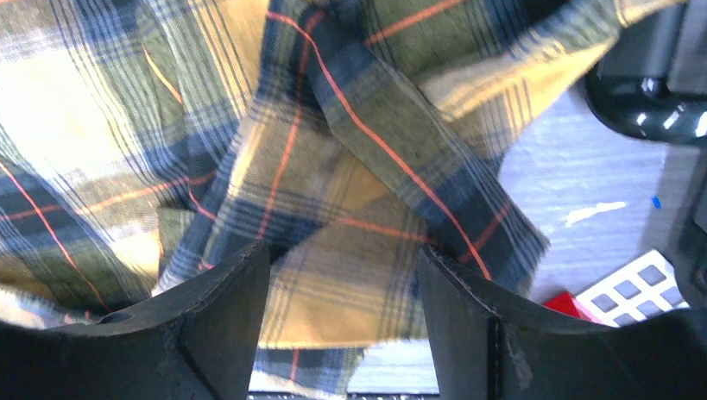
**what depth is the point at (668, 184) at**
18.1 cm

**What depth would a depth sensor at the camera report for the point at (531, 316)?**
7.4 cm

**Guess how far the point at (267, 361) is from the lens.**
19.2 cm

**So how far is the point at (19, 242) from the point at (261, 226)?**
18.0 cm

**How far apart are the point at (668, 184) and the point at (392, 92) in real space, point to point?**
15.0 cm

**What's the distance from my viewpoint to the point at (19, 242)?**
23.4 cm

